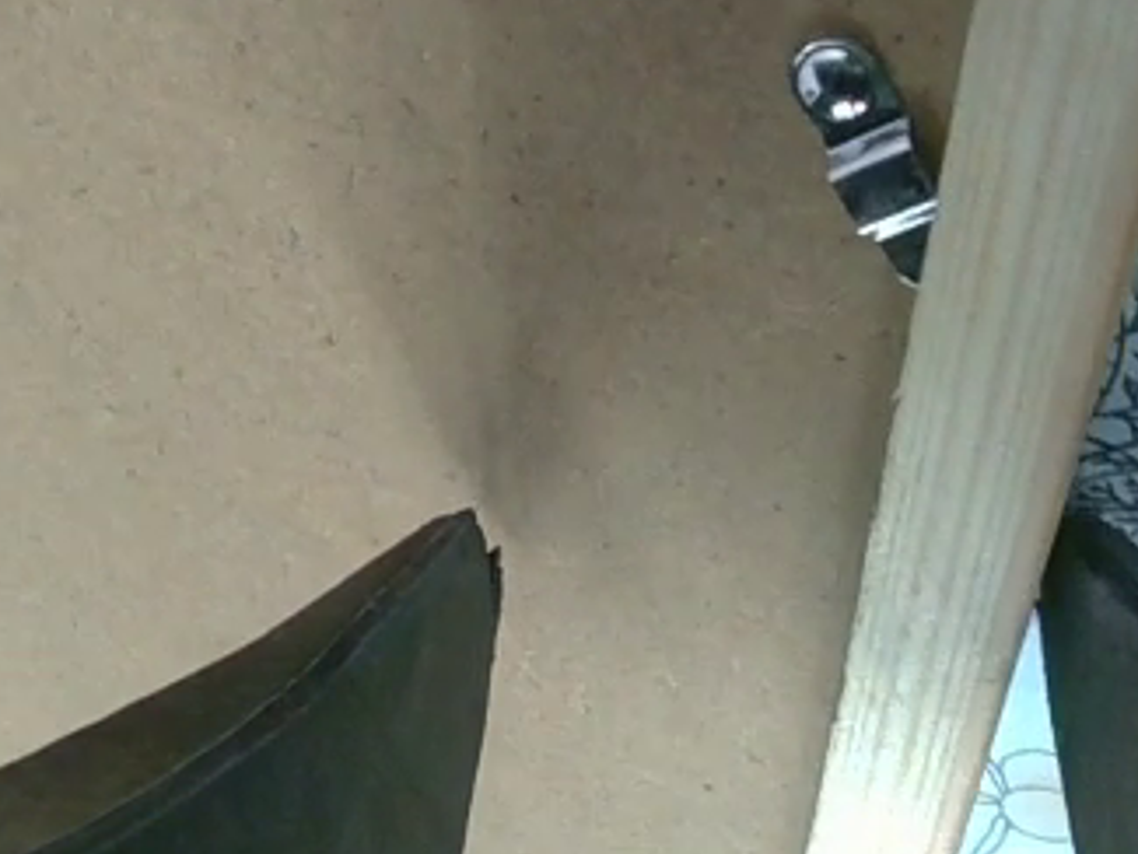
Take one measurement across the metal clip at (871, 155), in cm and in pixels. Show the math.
Actual size ≈ 2.1 cm
Opposite edges: (825, 39), (919, 273)
Size in the image = √((919 − 825)² + (273 − 39)²) = 252 px
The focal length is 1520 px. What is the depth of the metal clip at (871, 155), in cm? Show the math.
Distance from the camera = focal length × actual size ÷ size in the image = 1520 × 2.1 ÷ 252 = 12.7 cm
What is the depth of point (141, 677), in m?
0.199
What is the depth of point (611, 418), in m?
0.149
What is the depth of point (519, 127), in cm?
13.3
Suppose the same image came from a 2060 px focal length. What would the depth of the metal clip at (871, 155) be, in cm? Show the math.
Distance from the camera = focal length × actual size ÷ size in the image = 2060 × 2.1 ÷ 252 = 17.2 cm
